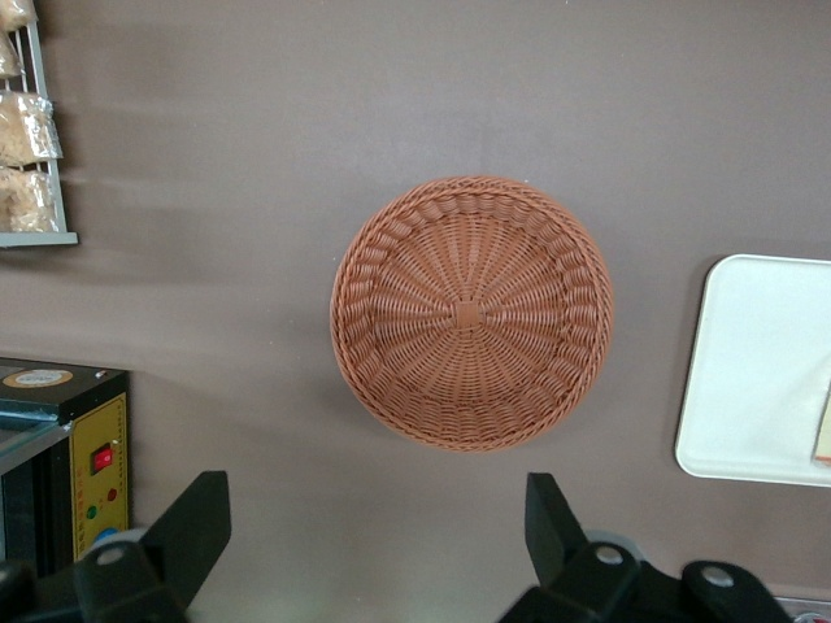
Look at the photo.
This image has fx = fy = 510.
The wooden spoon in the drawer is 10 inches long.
For alignment with the basket at (469, 312), is a left correction of the hand required? (Y/N)
Answer: N
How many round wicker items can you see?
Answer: Just one.
If the end effector travels 40 inches straight along where it's pointed, does it stop short of the basket at (469, 312)? (Y/N)
Answer: N
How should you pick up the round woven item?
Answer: Grip its rim gently.
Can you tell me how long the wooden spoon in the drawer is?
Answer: The wooden spoon is 10 inches long.
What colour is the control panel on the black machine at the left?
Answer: The control panel is yellow.
